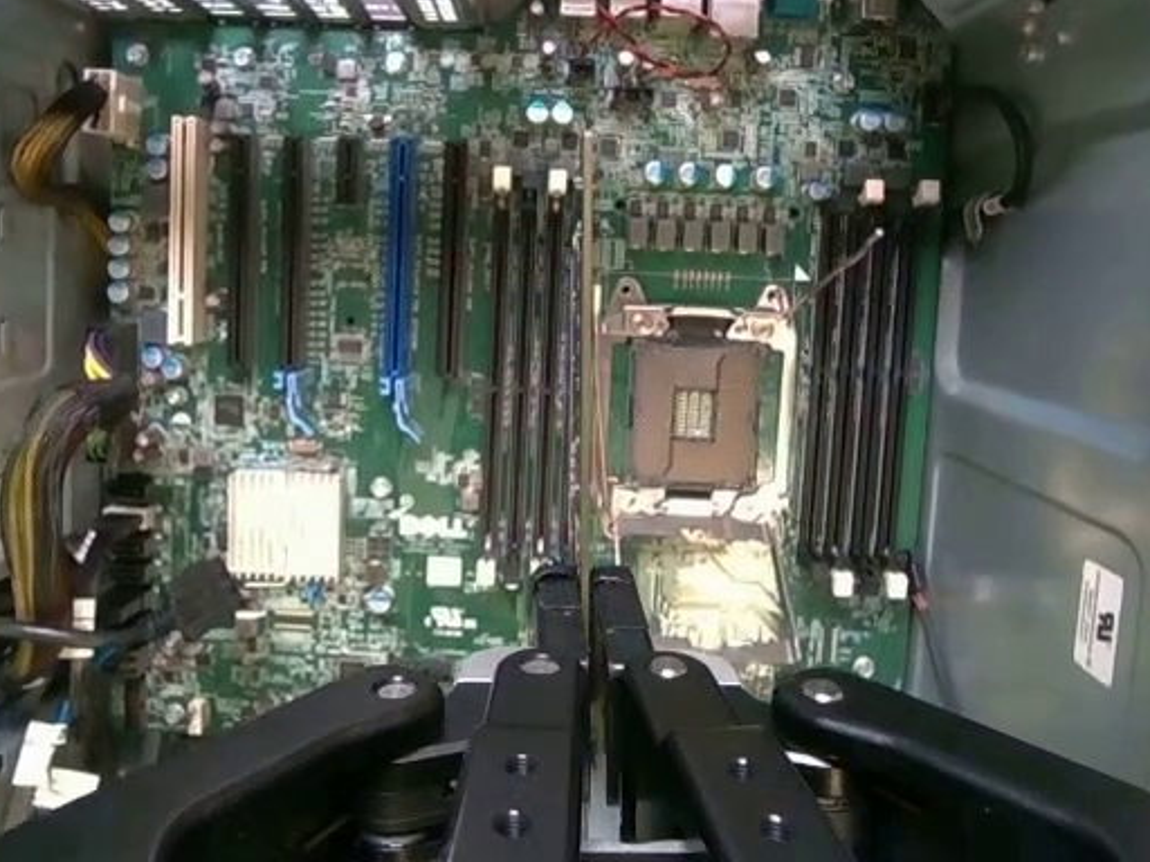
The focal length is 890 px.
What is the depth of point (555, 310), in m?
0.341
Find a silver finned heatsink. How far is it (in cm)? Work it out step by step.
Location: (284, 524)
Edge pixels: (285, 465), (285, 582)
Size in the image = 582 − 465 = 117 px
True size ≈ 4.7 cm
Distance = focal length × true size / size in the image = 890 × 4.7 / 117 = 35.8 cm
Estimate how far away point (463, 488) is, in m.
0.349
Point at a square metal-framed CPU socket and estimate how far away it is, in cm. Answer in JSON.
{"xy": [699, 416], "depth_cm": 34.4}
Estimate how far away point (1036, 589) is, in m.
0.266
